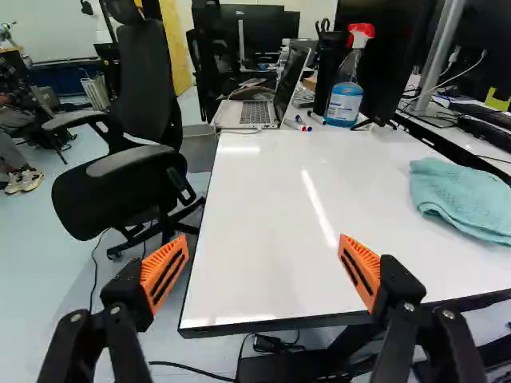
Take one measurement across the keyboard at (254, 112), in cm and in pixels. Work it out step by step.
Actual span: about 9.8 cm
Opposite edges: (242, 112), (268, 112)
Span in the image = 268 - 242 = 26 px
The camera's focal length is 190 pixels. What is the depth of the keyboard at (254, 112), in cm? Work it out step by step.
Distance from the camera = focal length * actual span / span in the image = 190 * 9.8 / 26 = 71.6 cm
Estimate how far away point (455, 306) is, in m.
0.225
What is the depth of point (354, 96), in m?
0.582
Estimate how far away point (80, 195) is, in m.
0.693
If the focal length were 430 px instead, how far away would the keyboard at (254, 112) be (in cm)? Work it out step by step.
Distance from the camera = focal length * actual span / span in the image = 430 * 9.8 / 26 = 162.1 cm
